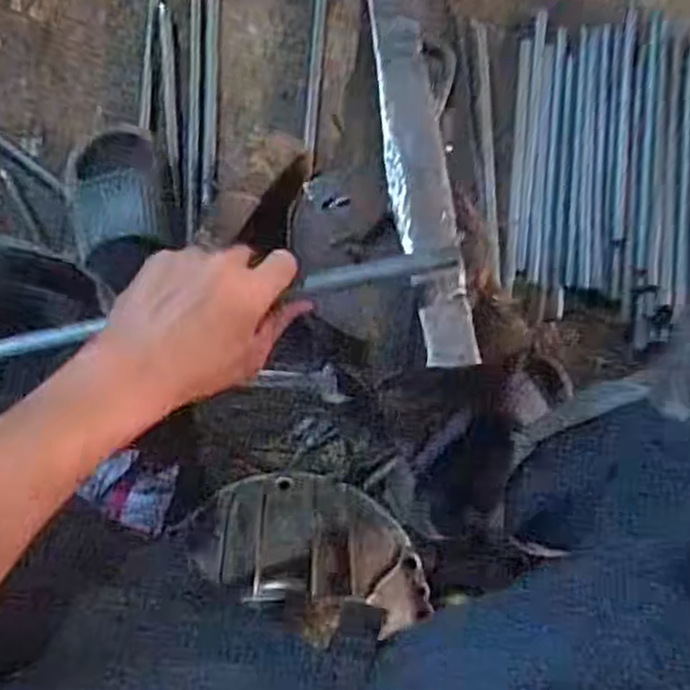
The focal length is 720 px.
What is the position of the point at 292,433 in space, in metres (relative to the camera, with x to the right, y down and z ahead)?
(-0.062, 0.104, 0.851)

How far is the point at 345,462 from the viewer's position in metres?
0.84

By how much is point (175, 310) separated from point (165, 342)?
20 mm

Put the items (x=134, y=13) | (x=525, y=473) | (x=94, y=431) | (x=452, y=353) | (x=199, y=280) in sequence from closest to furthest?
(x=94, y=431), (x=199, y=280), (x=452, y=353), (x=525, y=473), (x=134, y=13)

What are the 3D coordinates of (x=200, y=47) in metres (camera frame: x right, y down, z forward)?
(-0.171, -0.352, 0.847)

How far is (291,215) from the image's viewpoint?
2.279 feet

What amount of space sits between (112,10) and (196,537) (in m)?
0.61

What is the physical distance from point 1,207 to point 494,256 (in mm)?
575

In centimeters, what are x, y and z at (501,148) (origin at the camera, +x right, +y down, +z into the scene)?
(19.5, -24.5, 89.2)

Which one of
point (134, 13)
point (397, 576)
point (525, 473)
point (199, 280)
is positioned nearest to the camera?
point (199, 280)

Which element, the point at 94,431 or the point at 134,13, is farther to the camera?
the point at 134,13

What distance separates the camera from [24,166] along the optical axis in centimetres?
81.7

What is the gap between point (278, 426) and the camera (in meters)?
0.85

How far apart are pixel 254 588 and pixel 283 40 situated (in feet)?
2.07

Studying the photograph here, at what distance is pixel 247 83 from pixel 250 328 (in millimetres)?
538

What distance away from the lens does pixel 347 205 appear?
68.1cm

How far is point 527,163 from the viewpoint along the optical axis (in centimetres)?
88.9

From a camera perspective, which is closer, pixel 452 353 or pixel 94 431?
pixel 94 431

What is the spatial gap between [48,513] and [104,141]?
1.693 ft

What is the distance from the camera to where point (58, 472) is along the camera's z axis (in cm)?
35.9

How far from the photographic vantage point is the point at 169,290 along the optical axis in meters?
0.40

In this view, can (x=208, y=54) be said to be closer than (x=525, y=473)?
No

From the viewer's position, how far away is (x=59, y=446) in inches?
14.04
